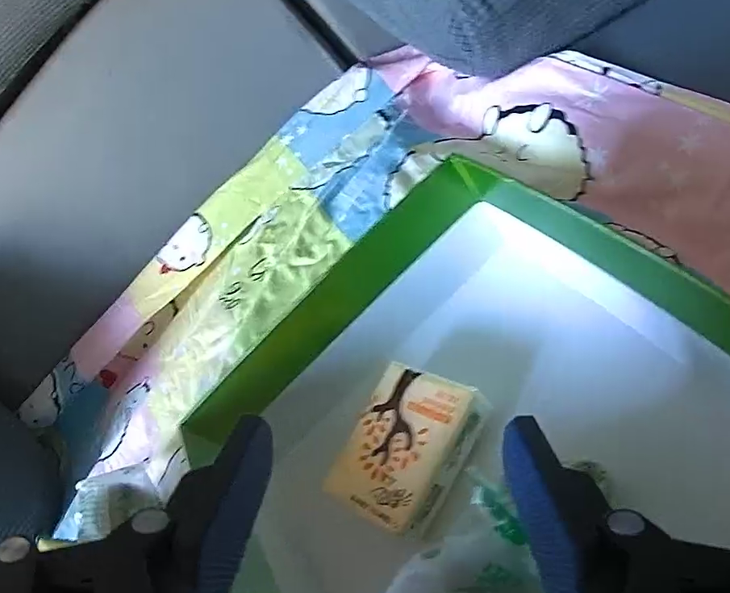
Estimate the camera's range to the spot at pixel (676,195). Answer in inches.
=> Roughly 9.1 in.
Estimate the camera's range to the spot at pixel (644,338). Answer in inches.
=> Roughly 7.5 in.
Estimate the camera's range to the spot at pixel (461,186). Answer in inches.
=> Roughly 9.3 in.
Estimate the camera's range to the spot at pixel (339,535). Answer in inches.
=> Roughly 8.9 in.
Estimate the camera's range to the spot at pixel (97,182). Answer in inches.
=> Roughly 18.7 in.
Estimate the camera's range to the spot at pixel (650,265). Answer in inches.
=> Roughly 5.6 in.
